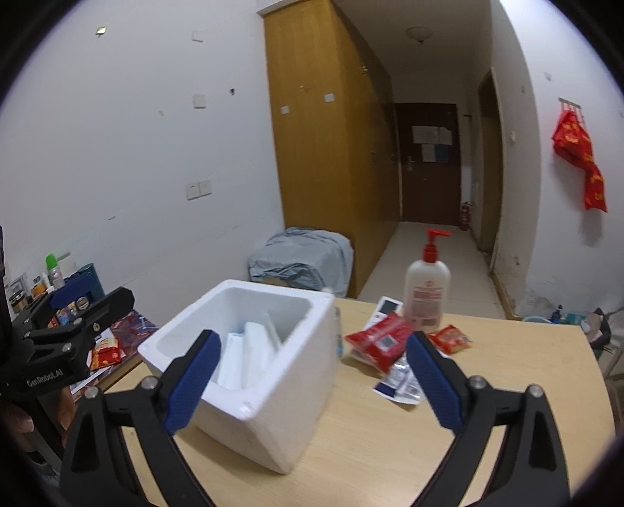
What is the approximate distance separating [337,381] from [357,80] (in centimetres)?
210.7

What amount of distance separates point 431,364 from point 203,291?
54.37 inches

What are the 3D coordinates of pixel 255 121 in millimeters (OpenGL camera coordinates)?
(-408, 1026, -1440)

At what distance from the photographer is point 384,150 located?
2463 mm

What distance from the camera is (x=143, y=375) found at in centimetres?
35.7

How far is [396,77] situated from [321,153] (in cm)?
296.3

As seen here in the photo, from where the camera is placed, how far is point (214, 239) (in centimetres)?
131.4

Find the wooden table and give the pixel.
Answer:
[520,360]

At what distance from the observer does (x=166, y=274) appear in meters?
1.05

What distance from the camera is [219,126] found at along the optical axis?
119.2cm

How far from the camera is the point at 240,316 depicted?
34.2 centimetres

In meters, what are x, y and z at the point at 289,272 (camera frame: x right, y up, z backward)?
(-0.138, -0.040, -1.422)

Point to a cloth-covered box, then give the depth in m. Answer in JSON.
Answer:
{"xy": [302, 261], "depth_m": 1.418}

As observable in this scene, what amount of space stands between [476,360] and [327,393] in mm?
269

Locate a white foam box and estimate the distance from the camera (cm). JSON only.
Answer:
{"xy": [273, 394], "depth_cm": 16.4}

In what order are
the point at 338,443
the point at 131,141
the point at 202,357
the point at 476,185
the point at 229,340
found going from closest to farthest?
the point at 202,357, the point at 338,443, the point at 229,340, the point at 131,141, the point at 476,185

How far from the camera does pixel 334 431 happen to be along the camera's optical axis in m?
0.26

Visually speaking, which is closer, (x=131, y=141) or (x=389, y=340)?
(x=389, y=340)

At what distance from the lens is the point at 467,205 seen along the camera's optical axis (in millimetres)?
3118

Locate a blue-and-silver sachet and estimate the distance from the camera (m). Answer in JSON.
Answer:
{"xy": [402, 384], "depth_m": 0.305}
